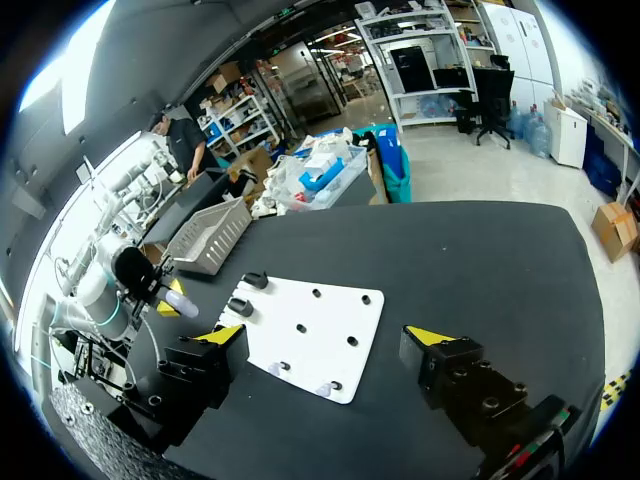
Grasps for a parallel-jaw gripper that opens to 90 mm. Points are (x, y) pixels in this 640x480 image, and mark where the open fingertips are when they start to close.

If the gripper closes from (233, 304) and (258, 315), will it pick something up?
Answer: Yes

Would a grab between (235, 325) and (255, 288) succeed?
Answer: No

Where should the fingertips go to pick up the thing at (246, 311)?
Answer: [[229, 313], [263, 302]]

